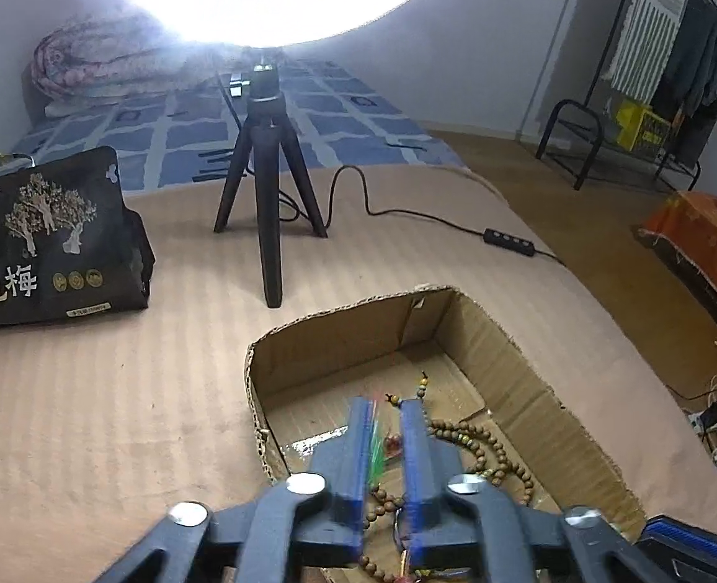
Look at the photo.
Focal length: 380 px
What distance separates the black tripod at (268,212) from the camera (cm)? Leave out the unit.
31.4
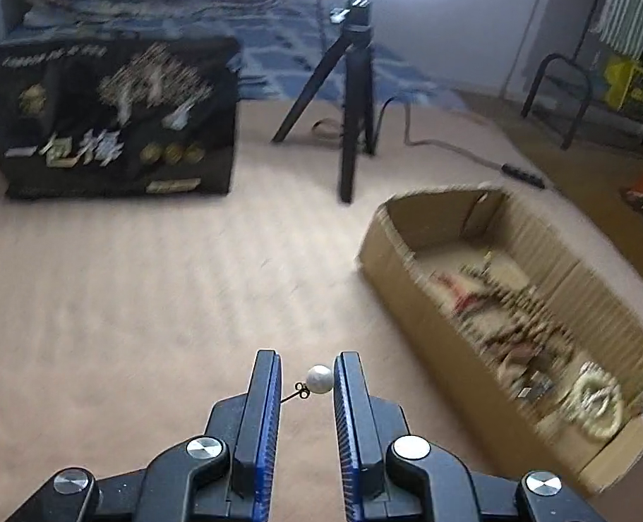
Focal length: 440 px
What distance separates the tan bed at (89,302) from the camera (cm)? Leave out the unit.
28.4
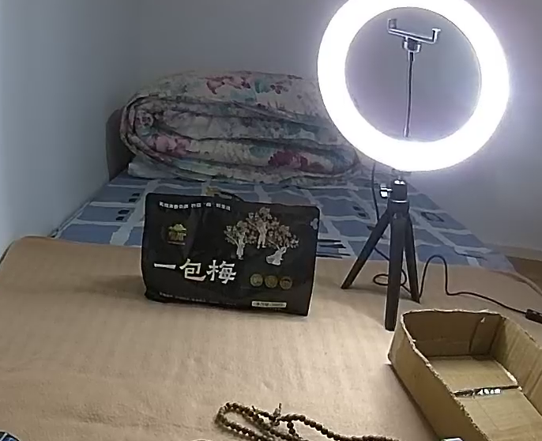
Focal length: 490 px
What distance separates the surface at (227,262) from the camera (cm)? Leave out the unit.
65.9
